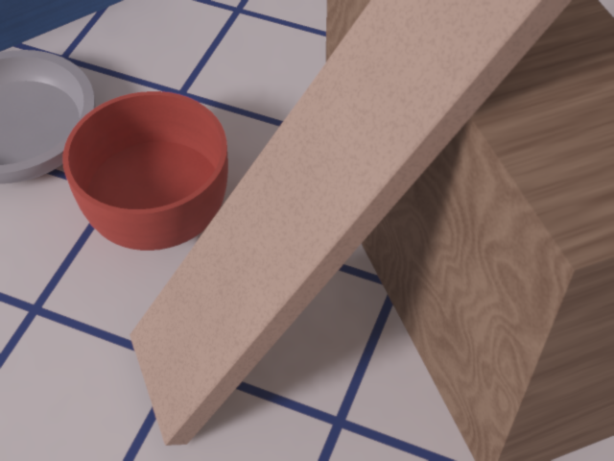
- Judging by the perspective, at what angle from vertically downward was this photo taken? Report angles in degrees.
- 37°
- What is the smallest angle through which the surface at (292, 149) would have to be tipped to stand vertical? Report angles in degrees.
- 35°
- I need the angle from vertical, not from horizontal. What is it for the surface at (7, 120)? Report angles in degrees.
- 90°
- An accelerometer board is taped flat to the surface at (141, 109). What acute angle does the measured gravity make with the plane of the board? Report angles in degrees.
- 2°
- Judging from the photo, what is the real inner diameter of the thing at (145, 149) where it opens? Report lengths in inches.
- 2.2 inches
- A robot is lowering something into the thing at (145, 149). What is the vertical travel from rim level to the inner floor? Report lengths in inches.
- 0.9 inches
